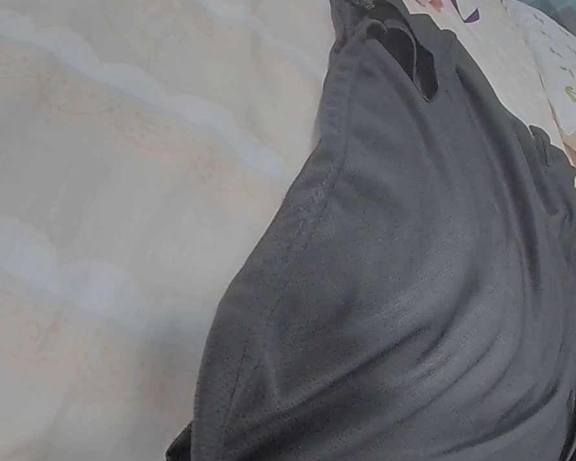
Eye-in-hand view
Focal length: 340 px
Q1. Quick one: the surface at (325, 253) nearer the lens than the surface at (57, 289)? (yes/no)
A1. no

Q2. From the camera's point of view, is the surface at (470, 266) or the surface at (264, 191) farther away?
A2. the surface at (470, 266)

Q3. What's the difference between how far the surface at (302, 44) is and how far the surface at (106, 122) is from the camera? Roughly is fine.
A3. approx. 0.08 m

